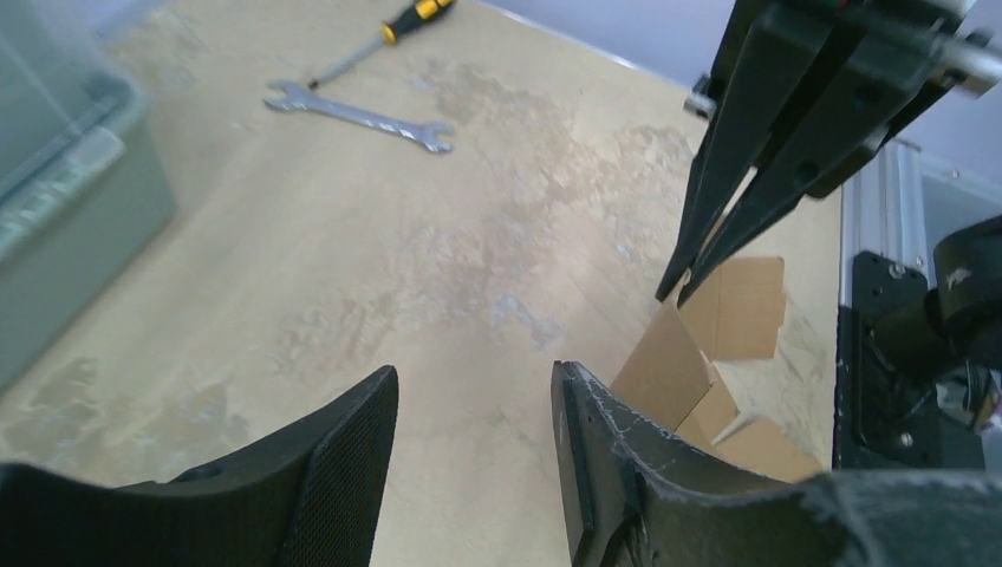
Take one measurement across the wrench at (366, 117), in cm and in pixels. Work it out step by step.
Actual span ≈ 14.1 cm
Edges: (284, 95), (436, 136)
Apparent span = sqrt((436 - 284)^2 + (136 - 95)^2) = 157 px
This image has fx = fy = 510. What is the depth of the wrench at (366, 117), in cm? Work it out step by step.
Distance from the camera = focal length * actual span / apparent span = 510 * 14.1 / 157 = 45.8 cm
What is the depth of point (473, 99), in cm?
50.2
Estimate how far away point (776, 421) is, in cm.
40.0
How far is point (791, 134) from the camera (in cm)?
17.9
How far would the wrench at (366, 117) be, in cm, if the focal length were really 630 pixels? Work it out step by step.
Distance from the camera = focal length * actual span / apparent span = 630 * 14.1 / 157 = 56.6 cm
